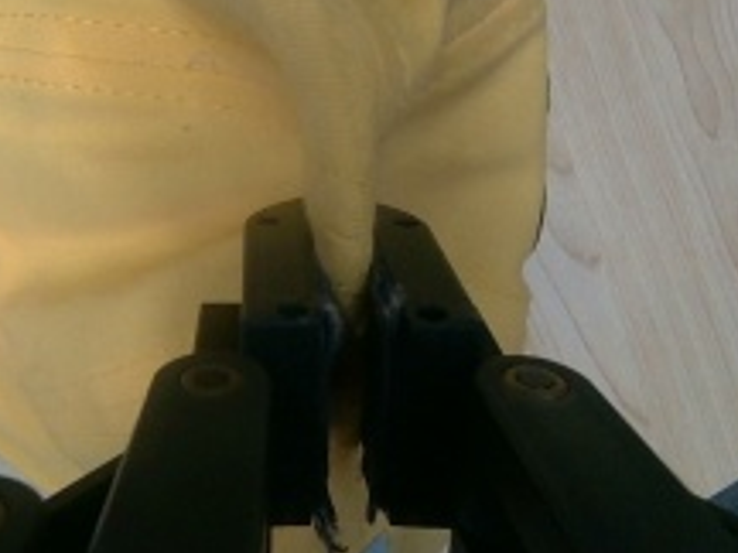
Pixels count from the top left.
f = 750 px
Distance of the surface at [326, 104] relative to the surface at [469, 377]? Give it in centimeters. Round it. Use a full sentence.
The surface at [326, 104] lies at a distance from the surface at [469, 377] of about 4 cm.
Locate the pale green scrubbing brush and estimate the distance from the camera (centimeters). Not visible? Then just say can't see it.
can't see it
